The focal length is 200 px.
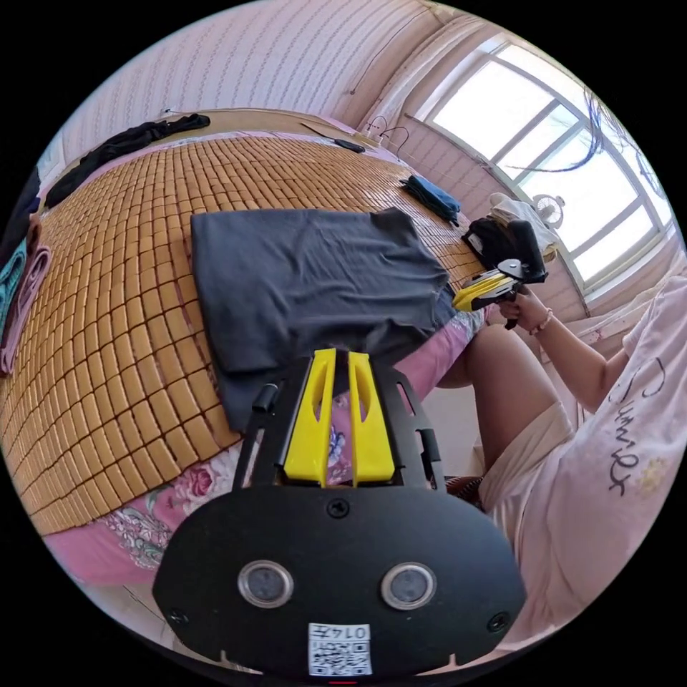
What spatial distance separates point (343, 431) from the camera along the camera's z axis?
235mm

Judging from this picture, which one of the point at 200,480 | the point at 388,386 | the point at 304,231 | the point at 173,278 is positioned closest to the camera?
the point at 388,386

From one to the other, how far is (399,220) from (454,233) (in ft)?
1.50

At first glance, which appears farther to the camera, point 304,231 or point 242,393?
point 304,231

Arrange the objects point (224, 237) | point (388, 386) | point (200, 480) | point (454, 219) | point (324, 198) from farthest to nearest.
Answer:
point (454, 219), point (324, 198), point (224, 237), point (200, 480), point (388, 386)

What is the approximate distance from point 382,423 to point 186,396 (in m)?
0.20

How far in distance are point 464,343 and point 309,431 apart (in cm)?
48.1

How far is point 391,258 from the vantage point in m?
0.39

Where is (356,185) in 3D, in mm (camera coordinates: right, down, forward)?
(37, -524, 513)

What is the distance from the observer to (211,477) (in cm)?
15.3

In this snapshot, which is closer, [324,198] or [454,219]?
[324,198]

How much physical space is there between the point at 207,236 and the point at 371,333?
29.3 cm

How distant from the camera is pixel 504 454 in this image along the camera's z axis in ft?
1.01

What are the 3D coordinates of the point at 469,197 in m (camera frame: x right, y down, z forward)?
(1.099, -1.345, 1.257)

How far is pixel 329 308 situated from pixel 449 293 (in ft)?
1.07

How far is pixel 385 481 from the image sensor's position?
0.06 meters

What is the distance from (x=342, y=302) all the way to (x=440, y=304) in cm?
24.4

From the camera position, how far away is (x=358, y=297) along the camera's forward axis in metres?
0.31

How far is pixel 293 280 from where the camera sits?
10.71 inches

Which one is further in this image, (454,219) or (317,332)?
(454,219)

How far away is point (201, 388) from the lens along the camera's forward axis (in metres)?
0.18

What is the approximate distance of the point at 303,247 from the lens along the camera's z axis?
30.5 centimetres

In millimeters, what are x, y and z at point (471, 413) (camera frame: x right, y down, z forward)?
(884, 441, 1201)
